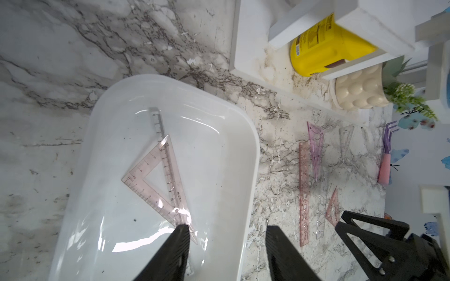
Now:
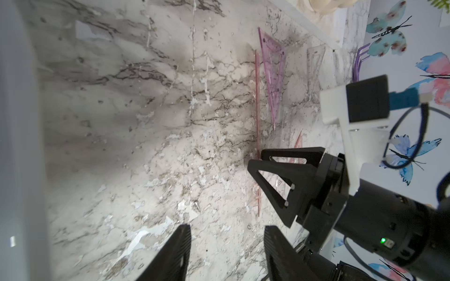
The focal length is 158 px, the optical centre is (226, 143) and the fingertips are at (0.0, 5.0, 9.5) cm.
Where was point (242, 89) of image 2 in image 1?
[296, 155]
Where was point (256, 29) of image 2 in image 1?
[306, 122]
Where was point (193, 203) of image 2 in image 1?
[265, 220]
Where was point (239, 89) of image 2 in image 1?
[295, 155]
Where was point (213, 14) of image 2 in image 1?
[285, 119]
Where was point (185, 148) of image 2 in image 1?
[266, 185]
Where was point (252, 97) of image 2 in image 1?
[302, 160]
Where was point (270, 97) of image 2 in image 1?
[313, 160]
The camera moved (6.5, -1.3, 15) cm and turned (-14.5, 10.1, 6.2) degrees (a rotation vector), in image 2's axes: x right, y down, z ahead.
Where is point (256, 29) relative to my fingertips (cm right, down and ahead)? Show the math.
Match in image 1: (306, 122)
Lens distortion: small, but non-square pixels can throw off triangulation
Estimated depth ≈ 19.6 cm
Right of the camera ≈ 3.7 cm
Down from the camera ≈ -13.3 cm
From the fingertips = (right, down, depth) - fingertips = (3.7, -13.3, 19.6) - (0.0, 5.0, 9.5) = (3.7, -18.3, 10.1) cm
Would closing now pinch that exact spot? no
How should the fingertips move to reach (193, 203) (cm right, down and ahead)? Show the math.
Match in image 1: (265, 220)
Lens distortion: small
Without the rotation = (265, 220) rotated by (14.5, -10.1, -6.2) degrees = (240, 171)
Parallax in x = 240 - 193 = 47 px
Pixels from centre = 240 - 226 = 14 px
Depth = (focal length * move right - pixels from centre * move ahead) / parallax = (158 * 6.5 - 14 * 15) / 47 = (1027 - 210) / 47 = 817 / 47 = 17.4 cm
Right of the camera ≈ -3.7 cm
Down from the camera ≈ 6.3 cm
From the fingertips = (right, down, depth) - fingertips = (-3.7, 6.3, 17.4) - (0.0, 5.0, 9.5) = (-3.7, 1.3, 7.9) cm
Would closing now pinch that exact spot? no
